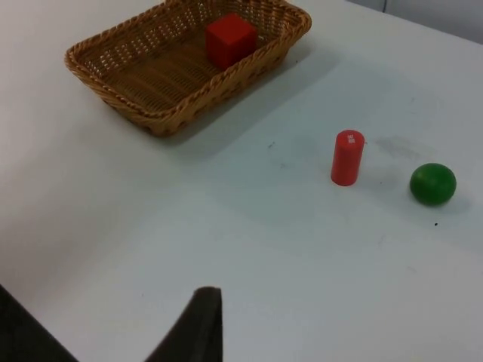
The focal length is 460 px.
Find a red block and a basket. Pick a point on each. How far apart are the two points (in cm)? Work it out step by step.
Red block: pixel (230, 35), depth: about 60.2 cm
Basket: pixel (146, 65), depth: about 65.5 cm
Gap across the image: about 12.2 cm
Depth gap = 65.5 - 60.2 = 5.3 cm
Distance = sqrt(gap across the image^2 + depth gap^2) = sqrt(12.2^2 + 5.3^2) = 13.3 cm
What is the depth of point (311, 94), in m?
0.622
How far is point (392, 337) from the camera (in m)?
0.399
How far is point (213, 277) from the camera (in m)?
0.445
